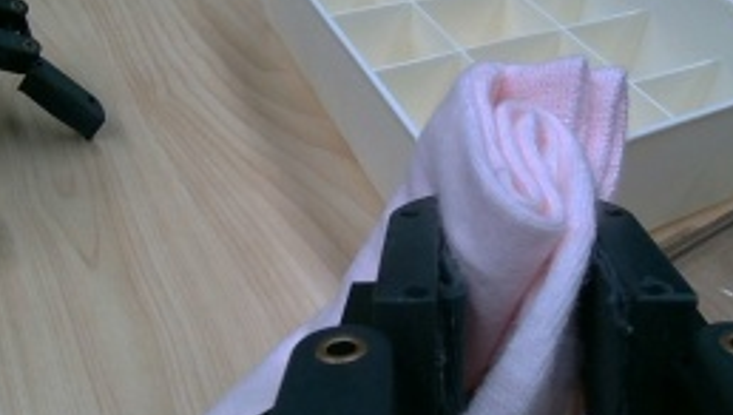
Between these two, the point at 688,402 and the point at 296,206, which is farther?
the point at 296,206

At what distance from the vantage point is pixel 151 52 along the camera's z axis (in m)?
0.405

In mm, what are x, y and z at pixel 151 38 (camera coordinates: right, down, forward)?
(-135, -109, 419)

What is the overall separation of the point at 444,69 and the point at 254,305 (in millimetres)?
146

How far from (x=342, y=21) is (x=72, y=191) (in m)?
0.158

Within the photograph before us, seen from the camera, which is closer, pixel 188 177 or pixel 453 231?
pixel 453 231

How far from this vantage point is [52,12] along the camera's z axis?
0.444 m

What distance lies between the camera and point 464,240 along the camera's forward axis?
86mm

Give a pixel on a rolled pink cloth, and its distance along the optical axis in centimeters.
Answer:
(521, 206), 8.2 centimeters

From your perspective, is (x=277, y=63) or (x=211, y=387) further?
(x=277, y=63)

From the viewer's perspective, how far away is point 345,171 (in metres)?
0.320

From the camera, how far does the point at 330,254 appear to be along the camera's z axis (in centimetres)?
28.1

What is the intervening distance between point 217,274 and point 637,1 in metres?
0.277

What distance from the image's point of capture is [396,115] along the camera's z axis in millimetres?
227

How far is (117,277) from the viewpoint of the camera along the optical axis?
278mm

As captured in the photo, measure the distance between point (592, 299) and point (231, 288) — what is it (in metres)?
0.211

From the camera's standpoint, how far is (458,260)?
8.7 centimetres

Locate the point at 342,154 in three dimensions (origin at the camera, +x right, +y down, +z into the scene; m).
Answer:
(-0.011, -0.028, 0.329)
